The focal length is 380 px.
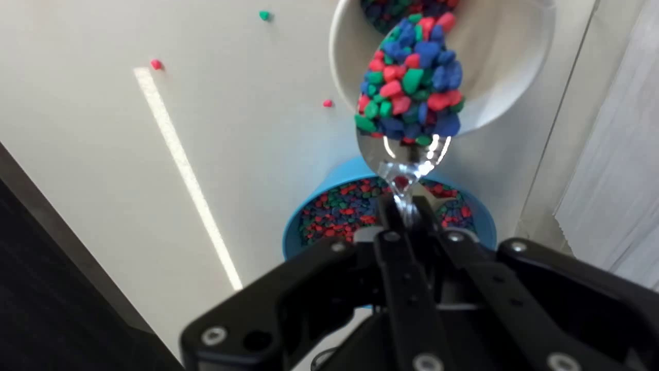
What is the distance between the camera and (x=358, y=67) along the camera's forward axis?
0.173 metres

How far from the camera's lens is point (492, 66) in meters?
0.176

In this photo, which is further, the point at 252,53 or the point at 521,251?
the point at 252,53

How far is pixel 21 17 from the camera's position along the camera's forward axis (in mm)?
267

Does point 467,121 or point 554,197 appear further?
point 554,197

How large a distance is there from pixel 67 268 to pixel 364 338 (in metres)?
2.727

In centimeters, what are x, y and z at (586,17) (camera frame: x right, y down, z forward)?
(16.7, -11.2, 24.9)

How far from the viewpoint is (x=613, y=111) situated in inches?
10.48

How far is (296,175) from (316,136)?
4.7 centimetres

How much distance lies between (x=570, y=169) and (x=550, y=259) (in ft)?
0.865

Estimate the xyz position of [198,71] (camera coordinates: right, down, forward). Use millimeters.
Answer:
(-101, -88, 286)

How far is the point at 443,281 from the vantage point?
0.417 feet

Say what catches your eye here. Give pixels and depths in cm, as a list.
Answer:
- white coffee cup (506, 98): 16.8 cm
- metal spoon (380, 149): 15.9 cm
- blue bowl (335, 180): 28.1 cm

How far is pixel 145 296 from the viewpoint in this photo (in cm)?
49.8

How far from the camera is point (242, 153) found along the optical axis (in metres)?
0.336

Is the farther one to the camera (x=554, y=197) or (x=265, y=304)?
(x=554, y=197)

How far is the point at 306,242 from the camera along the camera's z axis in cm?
34.5
